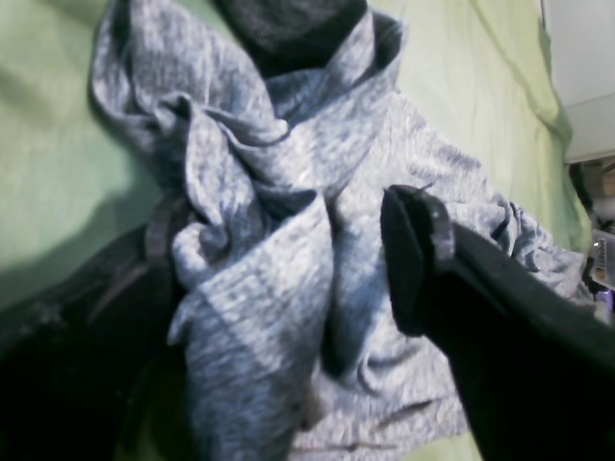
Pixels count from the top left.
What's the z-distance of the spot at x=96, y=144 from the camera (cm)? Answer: 9.7 cm
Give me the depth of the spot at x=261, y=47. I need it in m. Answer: 0.132 m
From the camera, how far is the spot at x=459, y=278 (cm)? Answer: 7.1 cm
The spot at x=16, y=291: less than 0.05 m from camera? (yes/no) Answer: no
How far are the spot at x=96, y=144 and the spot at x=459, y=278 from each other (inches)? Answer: 3.9 in
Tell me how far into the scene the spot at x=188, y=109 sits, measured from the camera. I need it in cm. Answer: 9.9 cm
